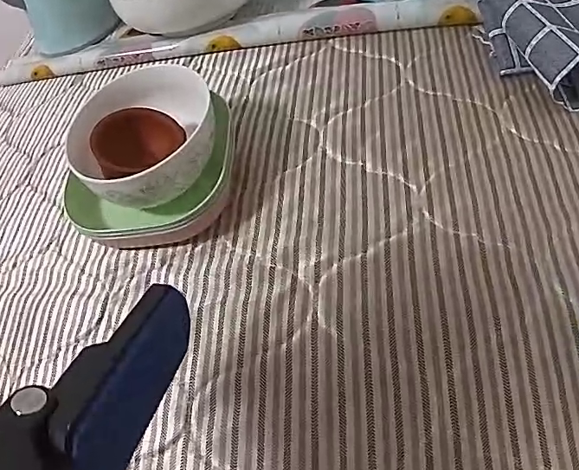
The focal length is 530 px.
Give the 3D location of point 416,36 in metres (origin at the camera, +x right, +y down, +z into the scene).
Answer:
(0.126, -0.199, 0.499)

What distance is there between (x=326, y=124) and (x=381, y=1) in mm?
179

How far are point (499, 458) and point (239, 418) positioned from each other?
6.00 inches

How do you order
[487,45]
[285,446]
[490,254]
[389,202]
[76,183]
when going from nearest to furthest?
[285,446] → [490,254] → [389,202] → [76,183] → [487,45]

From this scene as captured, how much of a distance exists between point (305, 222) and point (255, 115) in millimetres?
136

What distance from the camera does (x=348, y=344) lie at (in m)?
0.33

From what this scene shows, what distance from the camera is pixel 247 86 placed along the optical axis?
505 mm

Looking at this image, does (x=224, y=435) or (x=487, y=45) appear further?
(x=487, y=45)

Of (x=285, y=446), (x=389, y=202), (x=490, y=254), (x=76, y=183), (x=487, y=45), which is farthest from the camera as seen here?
(x=487, y=45)

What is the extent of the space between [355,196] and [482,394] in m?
0.18

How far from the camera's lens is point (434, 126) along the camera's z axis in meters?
0.42

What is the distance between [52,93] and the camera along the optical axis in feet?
1.92

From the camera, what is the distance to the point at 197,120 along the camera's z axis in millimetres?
396

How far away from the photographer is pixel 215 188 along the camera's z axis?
0.39 m

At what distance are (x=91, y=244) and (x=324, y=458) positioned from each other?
25.7 cm

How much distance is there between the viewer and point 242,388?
324mm

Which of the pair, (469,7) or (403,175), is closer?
(403,175)

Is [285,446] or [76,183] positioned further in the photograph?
[76,183]

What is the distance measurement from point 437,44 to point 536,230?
240 millimetres

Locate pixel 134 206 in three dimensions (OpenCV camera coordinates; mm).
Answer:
(-116, -18, 387)

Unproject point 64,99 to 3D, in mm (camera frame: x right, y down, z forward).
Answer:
(-268, -144, 569)

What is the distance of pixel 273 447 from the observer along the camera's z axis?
0.30 metres

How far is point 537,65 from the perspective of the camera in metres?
0.38
